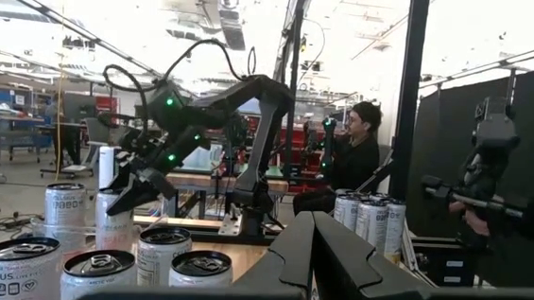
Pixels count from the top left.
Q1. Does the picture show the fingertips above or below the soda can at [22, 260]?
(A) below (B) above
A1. (B) above

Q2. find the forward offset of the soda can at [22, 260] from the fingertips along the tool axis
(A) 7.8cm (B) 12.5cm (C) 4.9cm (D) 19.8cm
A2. (B) 12.5cm

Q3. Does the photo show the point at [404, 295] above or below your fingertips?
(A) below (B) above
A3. (A) below

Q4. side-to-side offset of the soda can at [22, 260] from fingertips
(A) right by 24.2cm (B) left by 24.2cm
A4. (B) left by 24.2cm

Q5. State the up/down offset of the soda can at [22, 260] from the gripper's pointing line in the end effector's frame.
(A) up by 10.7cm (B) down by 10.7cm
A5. (B) down by 10.7cm

